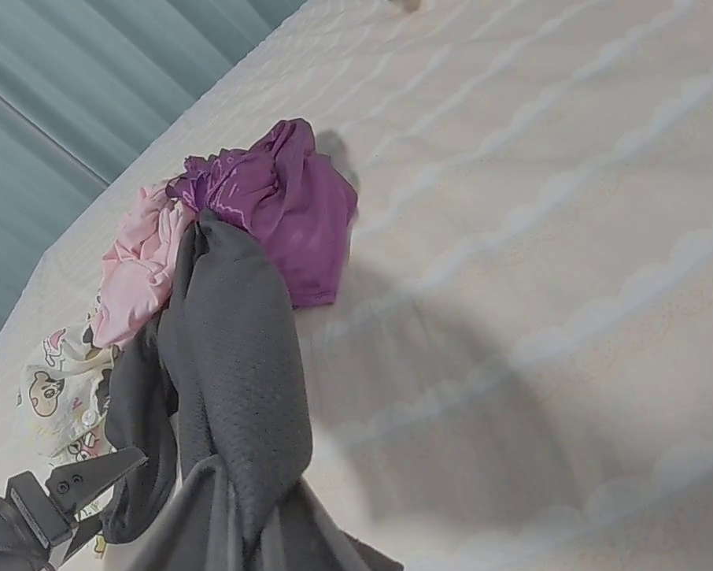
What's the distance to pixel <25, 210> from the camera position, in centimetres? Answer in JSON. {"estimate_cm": 155.0}
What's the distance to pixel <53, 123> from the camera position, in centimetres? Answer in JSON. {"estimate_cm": 130.5}
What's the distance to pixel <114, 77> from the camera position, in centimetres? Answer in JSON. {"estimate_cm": 126.0}
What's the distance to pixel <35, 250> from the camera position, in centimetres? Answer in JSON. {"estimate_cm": 173.3}
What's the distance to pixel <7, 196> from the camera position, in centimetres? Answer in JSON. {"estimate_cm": 147.0}
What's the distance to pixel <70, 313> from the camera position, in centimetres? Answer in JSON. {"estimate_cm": 65.1}
